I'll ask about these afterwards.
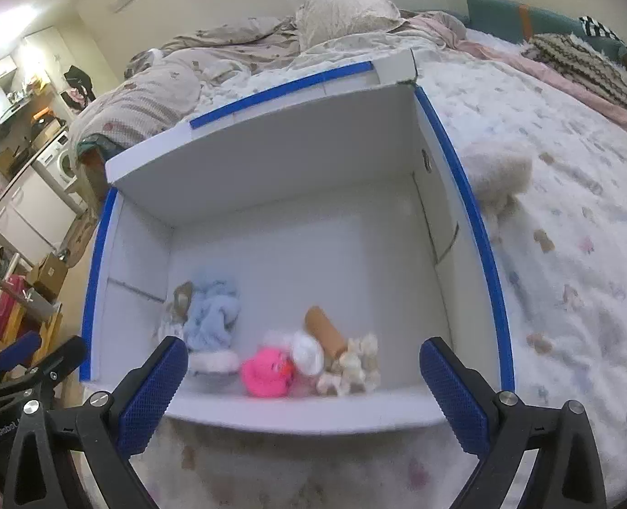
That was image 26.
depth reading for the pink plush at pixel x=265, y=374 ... 216 millimeters
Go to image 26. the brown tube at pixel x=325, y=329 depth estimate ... 239 millimeters
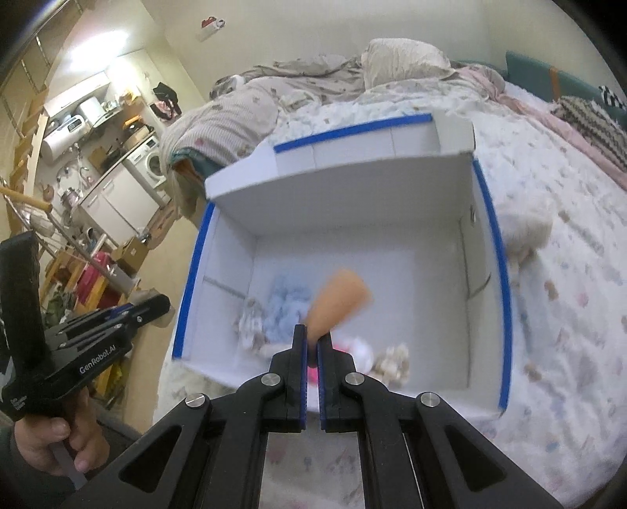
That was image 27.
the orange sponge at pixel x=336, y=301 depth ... 114 millimeters
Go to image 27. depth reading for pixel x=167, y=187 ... 901 millimeters
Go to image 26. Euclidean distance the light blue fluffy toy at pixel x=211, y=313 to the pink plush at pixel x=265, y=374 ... 79 millimeters
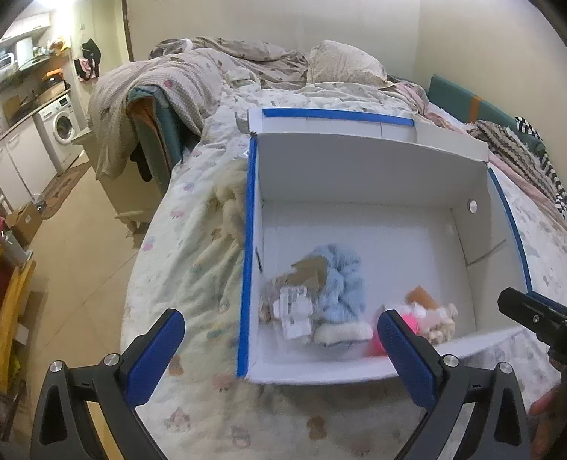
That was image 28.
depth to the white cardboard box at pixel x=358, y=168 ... 270 millimeters
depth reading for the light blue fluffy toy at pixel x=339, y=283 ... 240 millimeters
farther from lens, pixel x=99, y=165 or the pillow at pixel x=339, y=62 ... the pillow at pixel x=339, y=62
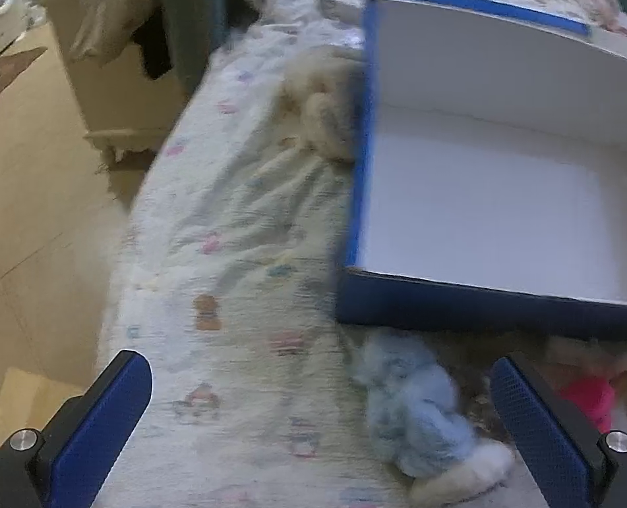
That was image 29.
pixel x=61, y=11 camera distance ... 658 millimeters
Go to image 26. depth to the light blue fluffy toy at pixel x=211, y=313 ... 250 millimeters
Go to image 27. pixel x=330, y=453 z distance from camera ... 219 millimeters
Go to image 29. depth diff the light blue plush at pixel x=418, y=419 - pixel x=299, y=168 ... -192 millimeters
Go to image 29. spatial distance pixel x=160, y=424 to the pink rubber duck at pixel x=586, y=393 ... 291 millimeters
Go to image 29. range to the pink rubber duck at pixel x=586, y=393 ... 230 millimeters
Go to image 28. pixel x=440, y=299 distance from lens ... 263 millimeters
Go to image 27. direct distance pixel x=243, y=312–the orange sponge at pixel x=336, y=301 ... 287 millimeters
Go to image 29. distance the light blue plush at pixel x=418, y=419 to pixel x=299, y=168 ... 264 millimeters
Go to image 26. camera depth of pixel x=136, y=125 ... 506 millimeters
